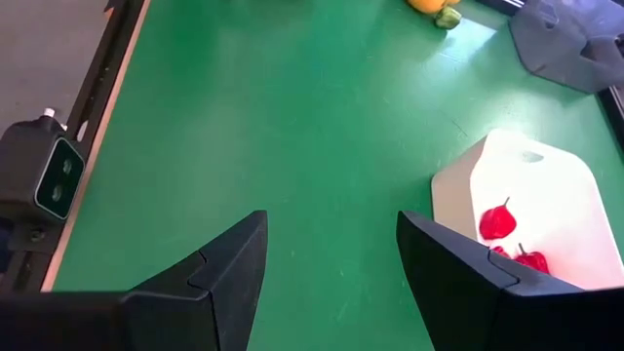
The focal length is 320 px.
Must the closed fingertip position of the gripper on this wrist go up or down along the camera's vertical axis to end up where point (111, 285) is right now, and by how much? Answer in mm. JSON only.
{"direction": "down", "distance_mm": 54}

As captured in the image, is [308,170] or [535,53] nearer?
[308,170]

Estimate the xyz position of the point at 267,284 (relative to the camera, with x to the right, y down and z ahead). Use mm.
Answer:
(-33, 83, 244)

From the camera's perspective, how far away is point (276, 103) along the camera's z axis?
1.020 ft

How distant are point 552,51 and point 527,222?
282 mm

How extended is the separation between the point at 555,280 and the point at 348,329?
8.50 inches

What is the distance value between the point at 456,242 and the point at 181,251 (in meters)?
0.204

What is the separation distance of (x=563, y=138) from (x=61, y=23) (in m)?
0.628

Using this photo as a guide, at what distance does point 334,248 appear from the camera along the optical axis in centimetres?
27.5

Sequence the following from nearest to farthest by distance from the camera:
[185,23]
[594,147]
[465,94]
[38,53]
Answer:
[38,53] → [185,23] → [465,94] → [594,147]

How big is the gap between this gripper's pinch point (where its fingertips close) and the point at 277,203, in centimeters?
16.7

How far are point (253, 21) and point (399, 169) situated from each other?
0.733ft

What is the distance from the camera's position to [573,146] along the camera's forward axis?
0.471 metres

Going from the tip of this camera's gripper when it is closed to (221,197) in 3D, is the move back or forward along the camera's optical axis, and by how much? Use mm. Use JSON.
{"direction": "forward", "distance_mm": 148}

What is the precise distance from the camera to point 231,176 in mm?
266

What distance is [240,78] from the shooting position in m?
0.308

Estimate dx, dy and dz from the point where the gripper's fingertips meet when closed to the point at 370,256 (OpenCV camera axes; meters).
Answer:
(0.044, 0.054, 0.175)

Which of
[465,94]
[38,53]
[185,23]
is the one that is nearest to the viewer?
[38,53]

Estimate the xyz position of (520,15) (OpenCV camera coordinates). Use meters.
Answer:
(0.343, -0.264, 0.512)

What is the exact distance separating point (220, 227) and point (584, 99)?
0.638 metres

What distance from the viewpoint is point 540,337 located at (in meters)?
0.051

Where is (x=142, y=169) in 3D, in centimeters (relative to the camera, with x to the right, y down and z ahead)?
(-13.0, -0.6, 24.3)

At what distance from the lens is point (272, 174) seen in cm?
28.1

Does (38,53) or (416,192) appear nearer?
(38,53)

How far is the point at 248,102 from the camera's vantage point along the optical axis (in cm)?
30.0

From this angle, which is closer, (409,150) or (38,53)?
(38,53)

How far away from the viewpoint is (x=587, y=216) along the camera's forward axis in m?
0.299
